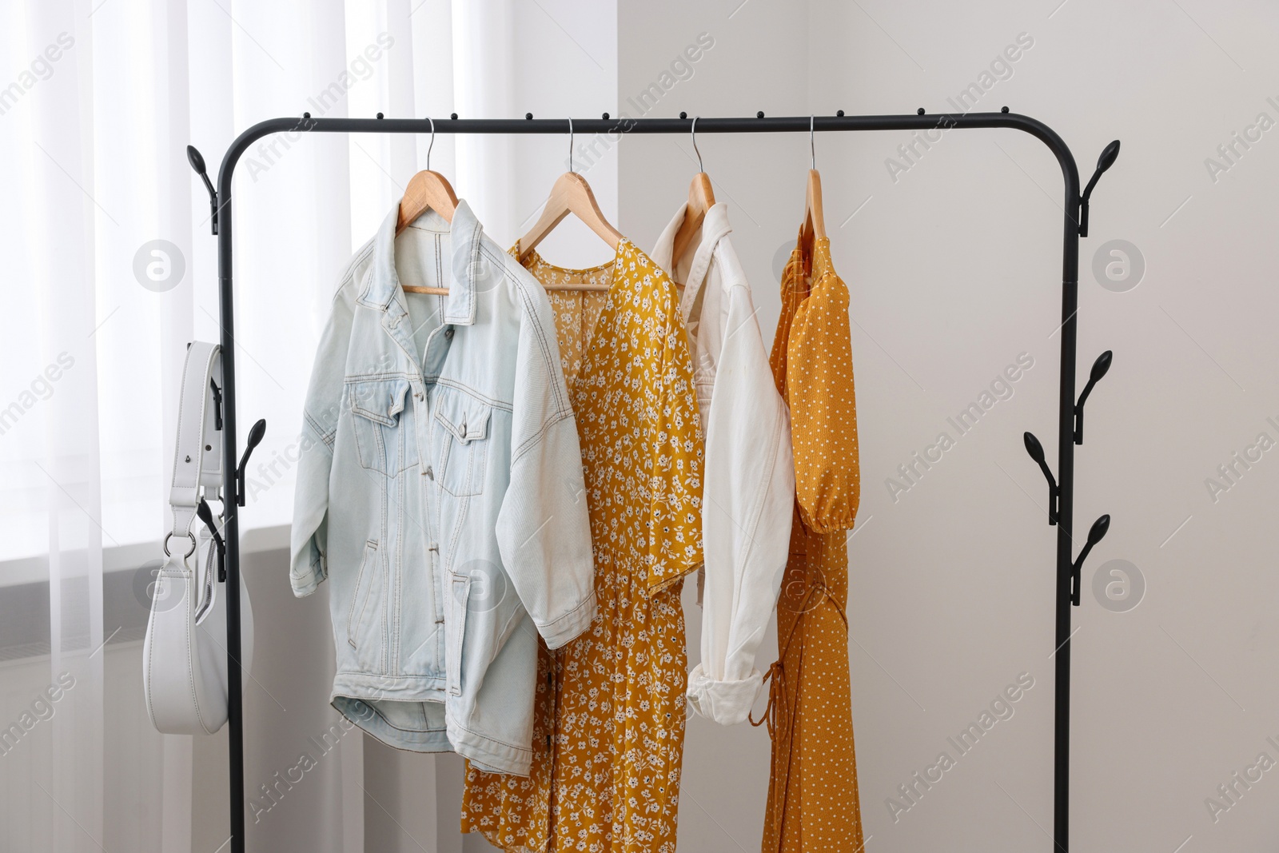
Tell me how far into the scene the cream white shirt sits, measured from the camera. Give it in cm. Use a full sentence.
The z-distance from the camera to the cream white shirt is 138 centimeters.
Tell me how far into the scene the bag shoulder strap sits, measured from the camera. Give it in cm. Use a full sentence.
The z-distance from the camera to the bag shoulder strap is 147 centimeters.
Tell me how far into the scene the denim jacket sleeve located at (545, 490) sits, measured from the camera. Give it in cm. Use a full sentence.
The z-distance from the camera to the denim jacket sleeve located at (545, 490) is 140 centimeters.
Tell me how far into the scene the point at (651, 603) sits, measured from the camera. Give it in cm. Use a full sentence.
The z-distance from the camera to the point at (651, 603) is 144 centimeters.
Tell me how far into the scene the wooden hanger located at (424, 201) sits, measured from the camera. Give it in cm. Use a full sentence.
The z-distance from the camera to the wooden hanger located at (424, 201) is 149 centimeters.
Tell me how far into the scene the white leather handbag sits, measured from the camera. Give it in cm. Use a full sentence.
The z-distance from the camera to the white leather handbag is 149 centimeters.
Compared with the point at (430, 411), is the point at (1205, 675) closer to the camera? Write 1 for yes and 0 for no.
0
How far apart are the bag shoulder strap located at (197, 435) and the wooden hanger located at (424, 201) in real space, point to point (cm)? Use a full sentence.
The segment joining the bag shoulder strap located at (197, 435) and the wooden hanger located at (424, 201) has a length of 41 centimeters.
